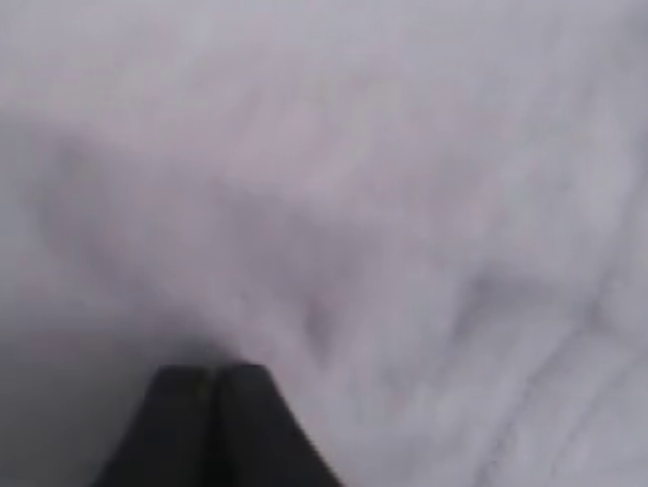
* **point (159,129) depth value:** 5 inches
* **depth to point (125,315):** 5 inches
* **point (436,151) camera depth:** 5 inches
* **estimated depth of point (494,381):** 5 inches
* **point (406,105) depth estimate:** 5 inches
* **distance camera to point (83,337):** 5 inches
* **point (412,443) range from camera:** 5 inches
